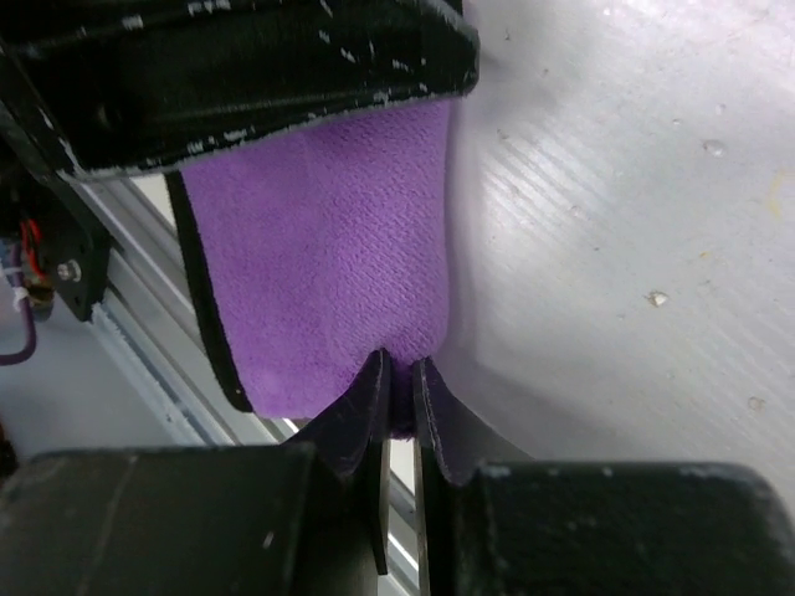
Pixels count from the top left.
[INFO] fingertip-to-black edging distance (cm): 9
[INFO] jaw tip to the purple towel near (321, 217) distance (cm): 5
